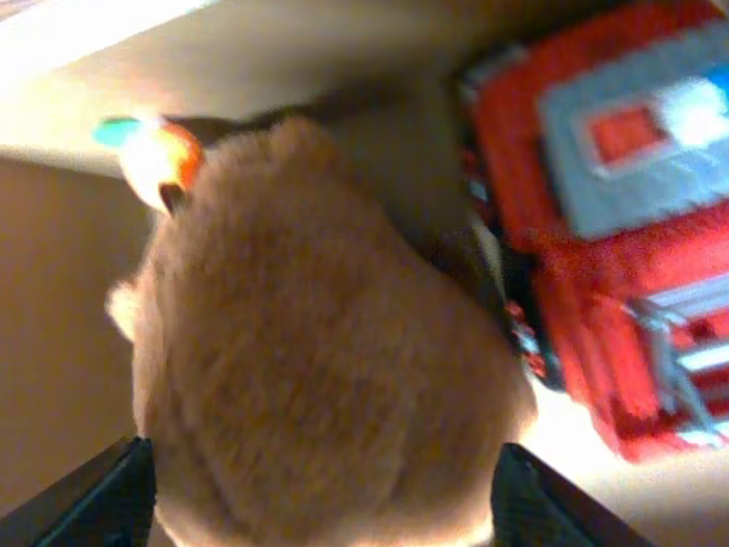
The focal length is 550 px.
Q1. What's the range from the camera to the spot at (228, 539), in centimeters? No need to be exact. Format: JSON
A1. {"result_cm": 9}

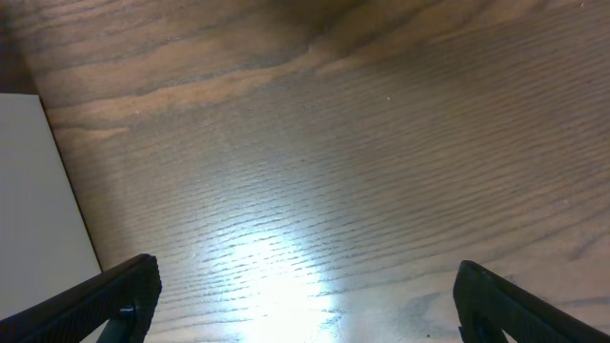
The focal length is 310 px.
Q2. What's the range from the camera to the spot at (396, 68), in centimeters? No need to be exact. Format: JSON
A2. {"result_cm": 21}

